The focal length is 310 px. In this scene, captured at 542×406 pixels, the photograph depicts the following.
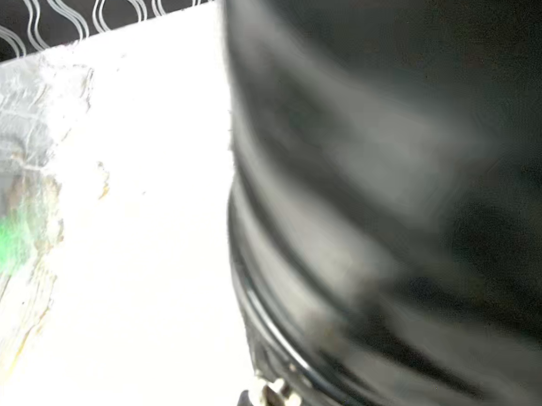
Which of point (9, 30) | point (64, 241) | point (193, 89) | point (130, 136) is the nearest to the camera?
point (64, 241)

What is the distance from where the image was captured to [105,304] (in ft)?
0.647

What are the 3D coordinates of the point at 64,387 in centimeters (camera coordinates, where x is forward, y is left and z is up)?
(17.1, 11.9, -9.9)

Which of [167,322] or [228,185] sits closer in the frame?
[167,322]

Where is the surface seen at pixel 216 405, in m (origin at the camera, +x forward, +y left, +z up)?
(0.166, 0.031, -0.105)

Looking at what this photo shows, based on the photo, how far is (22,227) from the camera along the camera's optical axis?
228 mm

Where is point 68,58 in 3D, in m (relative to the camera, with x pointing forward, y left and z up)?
(0.346, 0.220, 0.145)

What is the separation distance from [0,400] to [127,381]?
0.233ft

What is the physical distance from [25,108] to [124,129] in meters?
0.105

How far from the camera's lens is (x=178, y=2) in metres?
0.408

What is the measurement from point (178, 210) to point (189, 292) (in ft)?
0.207

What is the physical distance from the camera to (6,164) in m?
0.262

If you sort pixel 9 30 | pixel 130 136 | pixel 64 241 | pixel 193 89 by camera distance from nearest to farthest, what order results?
pixel 64 241, pixel 130 136, pixel 193 89, pixel 9 30

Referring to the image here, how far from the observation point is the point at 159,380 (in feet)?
0.567

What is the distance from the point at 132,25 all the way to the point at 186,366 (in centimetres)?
37.0

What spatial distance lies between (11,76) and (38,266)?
228 mm

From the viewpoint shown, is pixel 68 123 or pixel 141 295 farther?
pixel 68 123

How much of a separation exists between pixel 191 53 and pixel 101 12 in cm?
13.7

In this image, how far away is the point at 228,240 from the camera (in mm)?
223

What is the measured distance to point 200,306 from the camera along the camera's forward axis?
19.7 cm

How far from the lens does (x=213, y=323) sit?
19.1 centimetres

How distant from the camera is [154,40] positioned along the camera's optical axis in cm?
36.5

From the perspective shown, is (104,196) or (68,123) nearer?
(104,196)
